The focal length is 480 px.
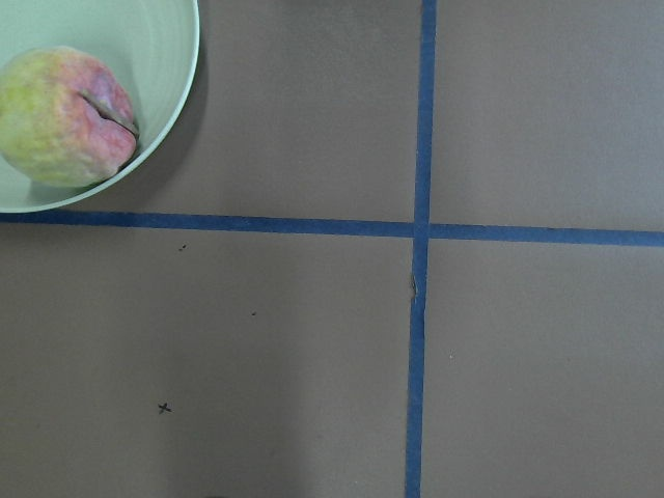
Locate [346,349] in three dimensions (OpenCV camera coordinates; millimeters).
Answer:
(8, 68, 320)

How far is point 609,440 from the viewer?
0.319 meters

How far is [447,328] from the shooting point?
0.321 m

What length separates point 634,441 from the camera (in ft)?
1.046

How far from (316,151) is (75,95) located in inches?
5.72

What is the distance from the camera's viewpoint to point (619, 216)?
32.4 centimetres

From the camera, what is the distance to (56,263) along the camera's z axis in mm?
321

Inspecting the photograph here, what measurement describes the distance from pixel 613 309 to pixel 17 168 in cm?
37.9

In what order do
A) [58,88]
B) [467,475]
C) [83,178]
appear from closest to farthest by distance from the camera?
[58,88] < [83,178] < [467,475]

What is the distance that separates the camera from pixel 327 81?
32.7cm

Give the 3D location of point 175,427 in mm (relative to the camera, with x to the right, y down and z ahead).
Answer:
(-104, 120, 317)

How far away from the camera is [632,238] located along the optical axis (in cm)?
32.4

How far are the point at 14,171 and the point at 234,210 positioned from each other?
0.466 feet

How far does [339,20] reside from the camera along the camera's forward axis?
0.329m

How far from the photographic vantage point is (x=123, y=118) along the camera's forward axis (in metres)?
0.293

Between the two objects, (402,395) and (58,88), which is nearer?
(58,88)

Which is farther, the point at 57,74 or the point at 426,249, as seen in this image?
the point at 426,249

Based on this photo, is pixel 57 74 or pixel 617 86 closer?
pixel 57 74

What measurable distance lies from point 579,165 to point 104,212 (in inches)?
12.69

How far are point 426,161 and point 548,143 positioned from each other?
3.29 inches

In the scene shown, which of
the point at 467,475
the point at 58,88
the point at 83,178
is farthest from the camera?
the point at 467,475

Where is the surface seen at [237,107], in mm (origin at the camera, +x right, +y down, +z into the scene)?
(-65, -95, 326)

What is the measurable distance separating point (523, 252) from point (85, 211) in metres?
0.295
